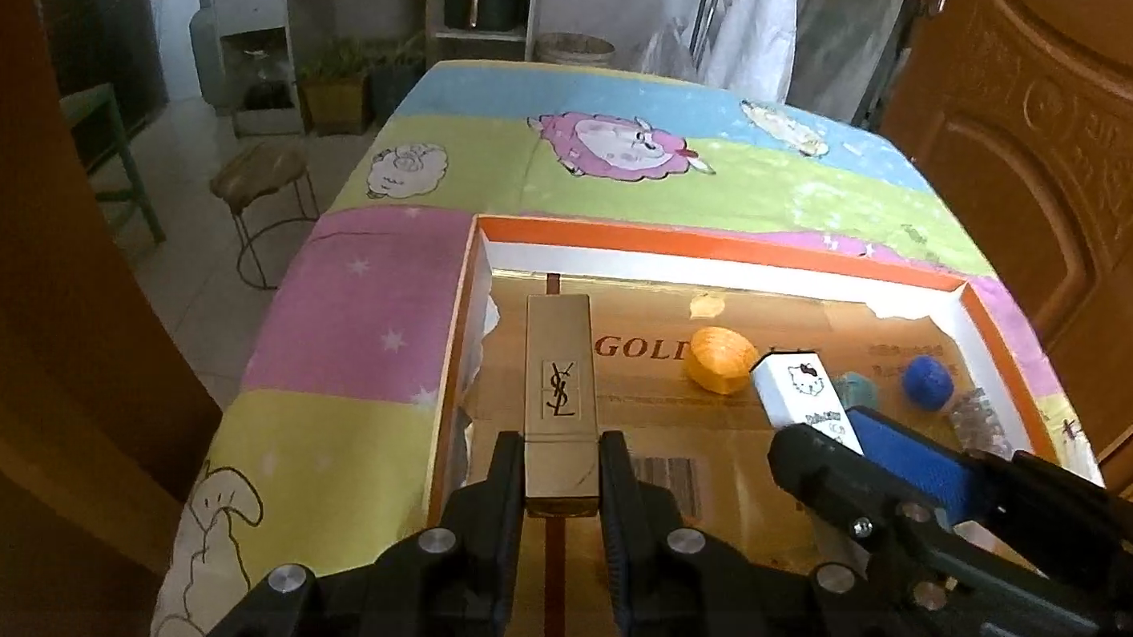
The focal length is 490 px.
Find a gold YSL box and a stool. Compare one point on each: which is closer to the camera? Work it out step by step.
Gold YSL box: at (562, 437), depth ≈ 11.4 cm
Stool: at (264, 169), depth ≈ 91.4 cm
Compare the depths: 11.4 < 91.4
Closer to the camera: gold YSL box
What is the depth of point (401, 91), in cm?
149.1
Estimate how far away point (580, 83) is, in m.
0.421
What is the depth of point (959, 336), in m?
0.232
